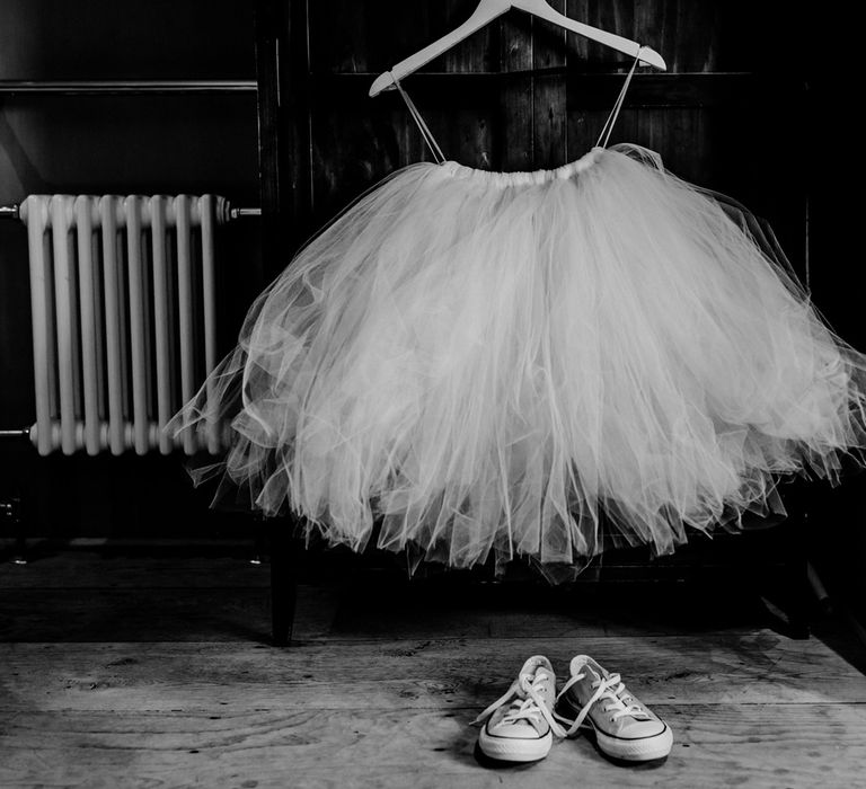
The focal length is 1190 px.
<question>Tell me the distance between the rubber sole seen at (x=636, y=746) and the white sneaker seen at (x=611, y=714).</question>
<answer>~0.2 feet</answer>
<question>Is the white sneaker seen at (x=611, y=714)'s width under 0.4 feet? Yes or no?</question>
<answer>Yes</answer>
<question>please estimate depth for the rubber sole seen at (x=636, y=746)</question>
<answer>Somewhere near 5.0 feet.</answer>
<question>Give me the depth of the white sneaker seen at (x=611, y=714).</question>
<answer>Close to 5.2 feet.</answer>
